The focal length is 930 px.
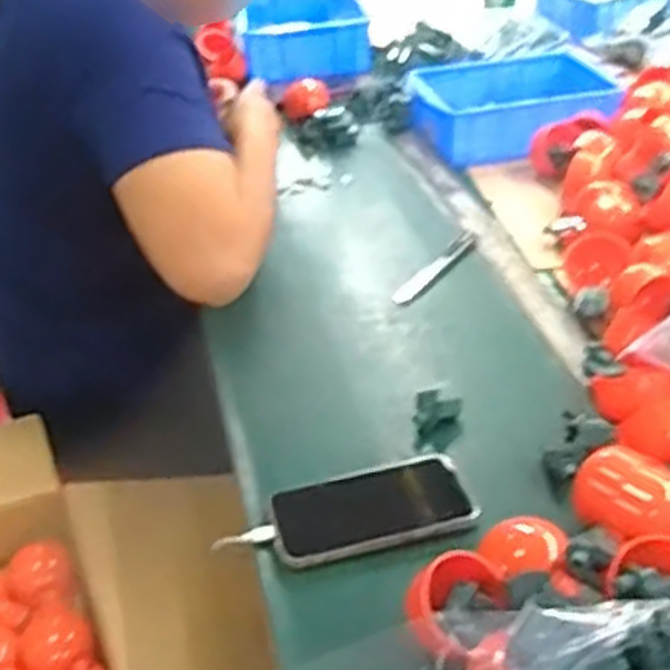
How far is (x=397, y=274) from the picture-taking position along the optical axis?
38.66 inches

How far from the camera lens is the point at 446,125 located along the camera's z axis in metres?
1.192

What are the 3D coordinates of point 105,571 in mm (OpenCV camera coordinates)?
(-198, 204, 796)

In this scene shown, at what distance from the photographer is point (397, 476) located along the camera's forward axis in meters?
0.721

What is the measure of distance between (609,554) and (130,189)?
1.700 ft

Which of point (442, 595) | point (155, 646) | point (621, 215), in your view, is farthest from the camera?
point (621, 215)

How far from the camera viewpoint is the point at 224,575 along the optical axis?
2.426 ft

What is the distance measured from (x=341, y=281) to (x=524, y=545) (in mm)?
417

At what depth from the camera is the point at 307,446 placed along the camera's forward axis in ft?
2.518

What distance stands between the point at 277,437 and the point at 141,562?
15.8 centimetres

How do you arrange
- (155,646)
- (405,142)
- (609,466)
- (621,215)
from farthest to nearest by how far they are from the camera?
(405,142)
(621,215)
(155,646)
(609,466)

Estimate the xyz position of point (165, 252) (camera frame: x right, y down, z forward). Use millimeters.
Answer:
(-151, -74, 827)

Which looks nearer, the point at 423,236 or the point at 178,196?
the point at 178,196

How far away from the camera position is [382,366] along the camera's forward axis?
0.848m

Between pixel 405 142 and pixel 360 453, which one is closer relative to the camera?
pixel 360 453

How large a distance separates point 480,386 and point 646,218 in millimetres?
274

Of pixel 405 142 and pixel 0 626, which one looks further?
pixel 405 142

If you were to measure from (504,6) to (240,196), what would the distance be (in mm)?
891

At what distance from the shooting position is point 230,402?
80.9cm

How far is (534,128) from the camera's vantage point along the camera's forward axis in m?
1.158

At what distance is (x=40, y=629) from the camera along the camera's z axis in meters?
0.786

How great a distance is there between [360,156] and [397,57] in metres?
0.332

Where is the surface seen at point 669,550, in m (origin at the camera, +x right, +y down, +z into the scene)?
(0.215, 0.139, 0.608)
